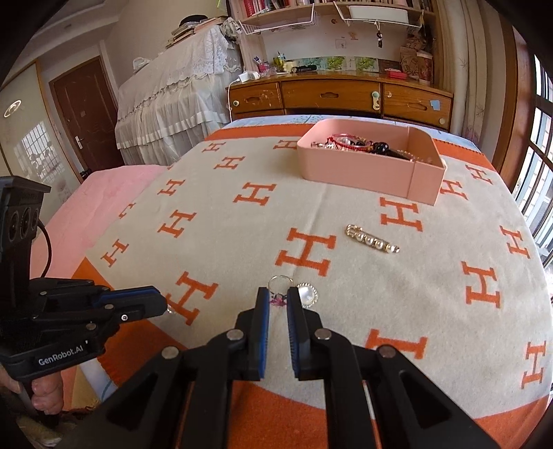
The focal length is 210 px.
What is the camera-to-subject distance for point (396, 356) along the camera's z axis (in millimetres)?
60

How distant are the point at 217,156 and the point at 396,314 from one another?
0.384 metres

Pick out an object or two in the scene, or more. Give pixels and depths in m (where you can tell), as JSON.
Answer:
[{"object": "silver ring", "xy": [280, 281]}, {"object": "pearl hair clip", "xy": [373, 239], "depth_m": 0.176}, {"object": "wooden dresser", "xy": [339, 97], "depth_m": 0.791}, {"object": "pink box", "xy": [359, 173], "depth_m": 0.218}, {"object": "round pearl brooch", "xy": [308, 294], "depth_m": 0.152}, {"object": "pink cover", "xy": [104, 186], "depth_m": 0.869}]

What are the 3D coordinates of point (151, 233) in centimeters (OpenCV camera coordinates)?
(-17.0, -0.6, 25.0)

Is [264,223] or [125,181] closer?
[264,223]

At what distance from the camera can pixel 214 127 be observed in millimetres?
1141

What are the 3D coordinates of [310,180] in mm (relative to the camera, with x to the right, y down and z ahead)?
(42, -74, 259)

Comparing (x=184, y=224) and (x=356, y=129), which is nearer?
(x=184, y=224)

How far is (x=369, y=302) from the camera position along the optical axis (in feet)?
0.466

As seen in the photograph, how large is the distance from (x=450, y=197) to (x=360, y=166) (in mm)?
129

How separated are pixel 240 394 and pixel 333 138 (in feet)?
0.999

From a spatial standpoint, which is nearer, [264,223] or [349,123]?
[264,223]

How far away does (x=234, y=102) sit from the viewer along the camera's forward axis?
1011 mm

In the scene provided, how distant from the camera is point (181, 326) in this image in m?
0.154

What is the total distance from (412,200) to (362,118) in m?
0.333

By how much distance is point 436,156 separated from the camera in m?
0.185

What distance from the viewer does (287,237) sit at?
0.660 feet

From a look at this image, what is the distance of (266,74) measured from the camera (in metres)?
1.034
